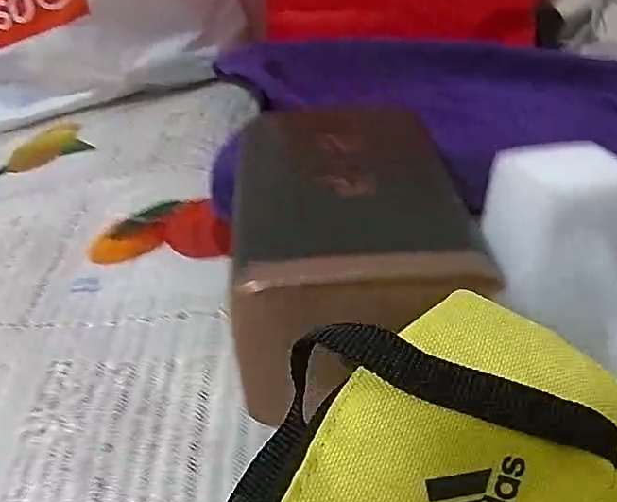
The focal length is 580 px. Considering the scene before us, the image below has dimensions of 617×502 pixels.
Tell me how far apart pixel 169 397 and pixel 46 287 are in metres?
0.105

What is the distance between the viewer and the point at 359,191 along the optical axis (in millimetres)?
193

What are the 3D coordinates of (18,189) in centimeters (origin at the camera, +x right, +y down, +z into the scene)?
(-19.1, -5.3, 35.4)

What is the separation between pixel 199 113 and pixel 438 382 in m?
0.346

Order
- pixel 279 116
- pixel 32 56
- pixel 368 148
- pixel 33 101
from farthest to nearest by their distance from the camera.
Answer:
pixel 33 101 > pixel 32 56 > pixel 279 116 > pixel 368 148

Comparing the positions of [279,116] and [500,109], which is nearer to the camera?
[279,116]

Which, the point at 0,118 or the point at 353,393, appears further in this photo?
the point at 0,118

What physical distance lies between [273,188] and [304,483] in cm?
11.8

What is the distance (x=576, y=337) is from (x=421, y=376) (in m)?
0.098

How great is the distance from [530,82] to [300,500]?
43.6 cm

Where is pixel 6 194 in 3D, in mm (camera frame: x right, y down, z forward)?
(-200, -52, 352)

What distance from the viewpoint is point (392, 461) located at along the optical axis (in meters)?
0.100

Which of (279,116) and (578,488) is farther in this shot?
(279,116)

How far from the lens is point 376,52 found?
43.2cm

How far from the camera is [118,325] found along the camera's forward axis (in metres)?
0.239

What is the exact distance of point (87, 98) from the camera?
43.2 centimetres

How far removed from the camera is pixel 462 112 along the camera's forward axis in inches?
15.63

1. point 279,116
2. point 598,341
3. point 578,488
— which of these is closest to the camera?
point 578,488

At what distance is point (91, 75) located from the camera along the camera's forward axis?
41.4 cm

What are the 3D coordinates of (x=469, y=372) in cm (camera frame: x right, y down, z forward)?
(3.2, 2.4, 11.0)

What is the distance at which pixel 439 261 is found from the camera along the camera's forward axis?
163 millimetres

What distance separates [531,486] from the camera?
0.094 meters

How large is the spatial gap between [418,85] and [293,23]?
0.125 m
